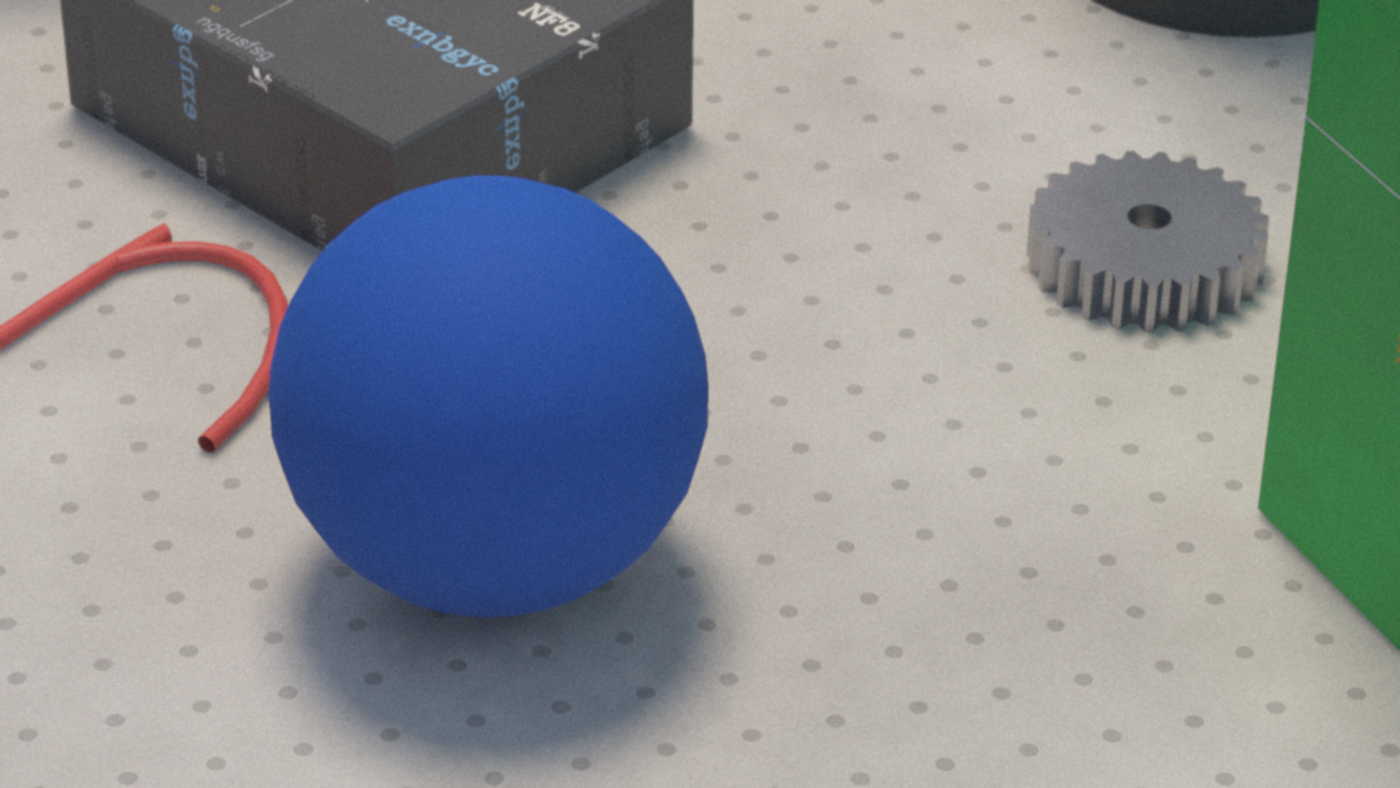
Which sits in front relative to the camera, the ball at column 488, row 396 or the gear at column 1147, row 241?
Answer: The ball
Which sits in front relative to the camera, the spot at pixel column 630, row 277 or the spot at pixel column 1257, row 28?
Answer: The spot at pixel column 630, row 277
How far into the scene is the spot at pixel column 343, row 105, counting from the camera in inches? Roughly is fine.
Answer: 26 in
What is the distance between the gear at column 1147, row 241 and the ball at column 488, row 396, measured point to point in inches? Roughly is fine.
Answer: 6 in
